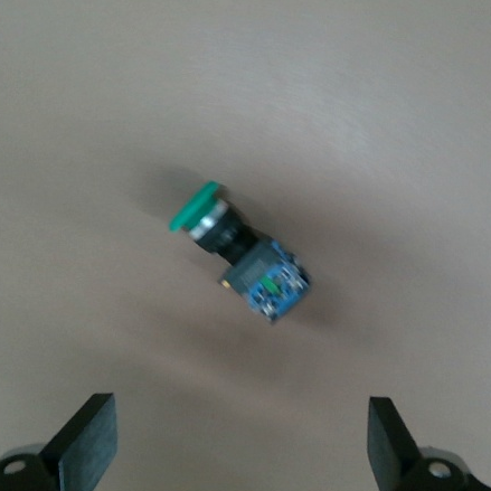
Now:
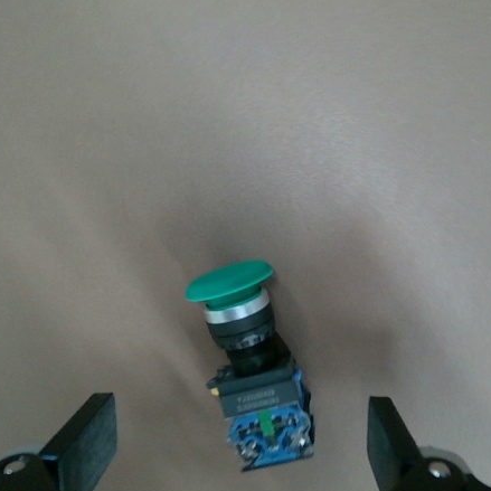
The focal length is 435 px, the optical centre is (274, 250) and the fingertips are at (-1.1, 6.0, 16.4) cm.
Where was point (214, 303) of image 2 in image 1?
[190, 225]
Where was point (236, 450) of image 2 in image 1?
[261, 313]
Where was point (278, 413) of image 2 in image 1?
[272, 272]
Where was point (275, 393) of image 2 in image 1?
[262, 260]
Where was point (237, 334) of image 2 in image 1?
[217, 237]
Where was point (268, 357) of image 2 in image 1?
[248, 242]
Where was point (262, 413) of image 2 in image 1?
[261, 278]
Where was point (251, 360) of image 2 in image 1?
[236, 250]
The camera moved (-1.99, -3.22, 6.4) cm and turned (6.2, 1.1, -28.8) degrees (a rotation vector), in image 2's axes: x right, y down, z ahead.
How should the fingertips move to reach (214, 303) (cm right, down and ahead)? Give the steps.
Match in image 1: (190, 225)
Lens distortion: small
With the camera's turn undone = (190, 225) rotated by (-6.2, -1.1, 28.8) degrees = (193, 231)
Parallax in y = 231 - 303 = -72 px
Pixels from centre = 231 - 250 = -19 px
Depth = (focal length · move down - pixels from centre · move ahead) / parallax = (435 · (-3.22) - (-19) · 6.4) / (-72) = (-1400.7 - (-121.6)) / (-72) = -1279.1 / (-72) = 17.8 cm
Right of the camera = (x - centre x) · depth / focal length = (214 - 274) · 17.8 / 435 = -2.5 cm
Down from the camera = (y - centre y) · depth / focal length = (303 - 250) · 17.8 / 435 = 2.2 cm
From the fingertips = (right, down, depth) - fingertips = (-2.5, 2.2, 17.8) - (-1.1, 6.0, 16.4) = (-1.4, -3.8, 1.4) cm
If I closed now, would that point be between the fingertips? no
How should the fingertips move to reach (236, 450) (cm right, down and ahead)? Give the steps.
Match in image 1: (261, 313)
Lens distortion: small
With the camera's turn undone = (261, 313) rotated by (-6.2, -1.1, 28.8) degrees = (211, 344)
Parallax in y = 344 - 450 = -106 px
Pixels from centre = 344 - 250 = 94 px
Depth = (focal length · move down - pixels from centre · move ahead) / parallax = (435 · (-3.22) - 94 · 6.4) / (-106) = (-1400.7 - 601.6) / (-106) = -2002.3 / (-106) = 18.9 cm
Right of the camera = (x - centre x) · depth / focal length = (236 - 274) · 18.9 / 435 = -1.7 cm
Down from the camera = (y - centre y) · depth / focal length = (450 - 250) · 18.9 / 435 = 8.7 cm
From the fingertips = (right, down, depth) - fingertips = (-1.7, 8.7, 18.9) - (-1.1, 6.0, 16.4) = (-0.6, 2.7, 2.5) cm
If I closed now, would that point be between the fingertips? no
